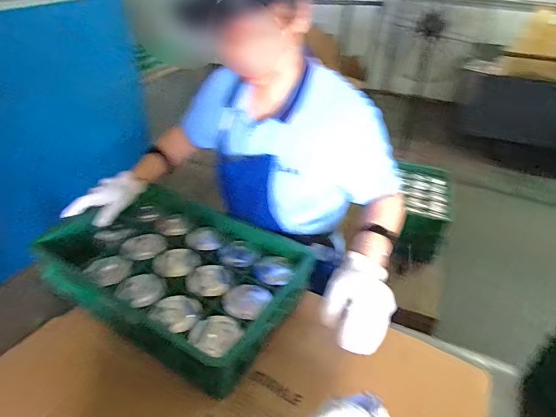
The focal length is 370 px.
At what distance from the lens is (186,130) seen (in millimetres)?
962

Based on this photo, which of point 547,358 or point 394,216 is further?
point 547,358

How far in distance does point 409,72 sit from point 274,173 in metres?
2.065

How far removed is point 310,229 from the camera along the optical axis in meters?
0.856

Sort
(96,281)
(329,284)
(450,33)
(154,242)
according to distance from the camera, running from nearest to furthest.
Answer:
(329,284), (96,281), (154,242), (450,33)

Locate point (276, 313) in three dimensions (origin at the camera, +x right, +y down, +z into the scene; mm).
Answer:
(-3, 183, 651)

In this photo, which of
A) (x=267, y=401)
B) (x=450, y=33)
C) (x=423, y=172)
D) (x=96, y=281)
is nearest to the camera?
(x=267, y=401)

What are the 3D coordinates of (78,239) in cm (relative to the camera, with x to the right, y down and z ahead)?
(-44.4, 6.9, 83.2)

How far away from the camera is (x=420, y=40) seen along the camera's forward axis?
7.502 ft

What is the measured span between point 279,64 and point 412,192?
1.484m

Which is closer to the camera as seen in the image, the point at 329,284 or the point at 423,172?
the point at 329,284

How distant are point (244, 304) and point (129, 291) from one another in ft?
0.721

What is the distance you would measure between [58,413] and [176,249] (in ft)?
1.171

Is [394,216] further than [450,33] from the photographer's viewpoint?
No

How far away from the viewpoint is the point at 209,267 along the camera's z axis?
2.592ft

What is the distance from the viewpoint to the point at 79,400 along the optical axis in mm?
597

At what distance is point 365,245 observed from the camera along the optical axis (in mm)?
743

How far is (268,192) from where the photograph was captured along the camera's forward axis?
78.0cm

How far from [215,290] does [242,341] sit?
5.89 inches

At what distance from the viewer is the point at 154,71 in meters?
1.894

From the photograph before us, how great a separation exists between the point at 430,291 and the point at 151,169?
4.761ft

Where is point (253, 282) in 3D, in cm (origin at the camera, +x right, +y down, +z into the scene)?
(-4.9, 14.6, 74.2)

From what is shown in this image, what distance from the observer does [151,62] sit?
5.644ft
